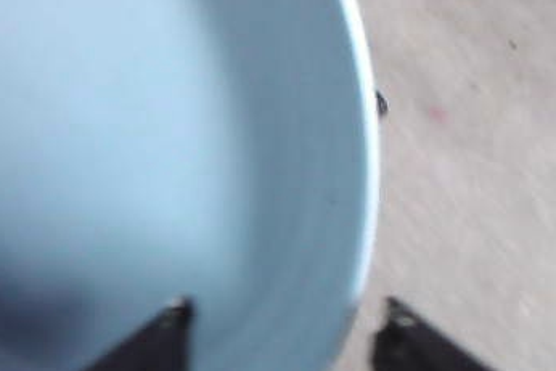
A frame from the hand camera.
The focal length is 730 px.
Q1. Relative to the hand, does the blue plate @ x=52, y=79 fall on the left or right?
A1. left

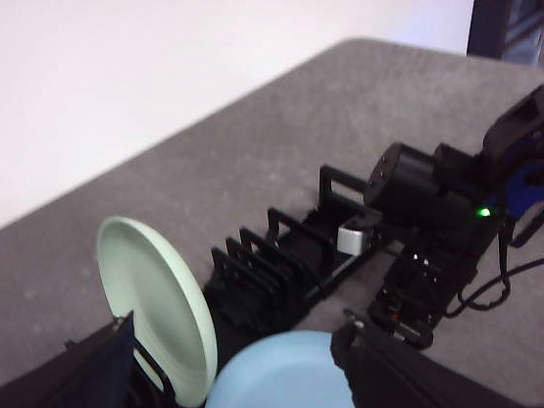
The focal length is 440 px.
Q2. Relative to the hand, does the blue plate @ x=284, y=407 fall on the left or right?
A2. right

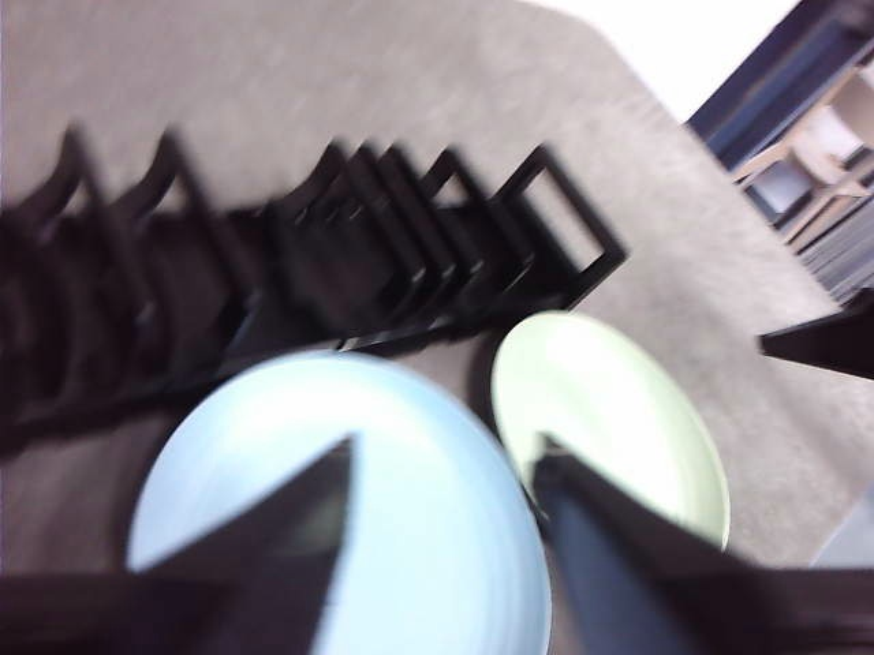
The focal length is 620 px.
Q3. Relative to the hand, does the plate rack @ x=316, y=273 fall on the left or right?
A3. left

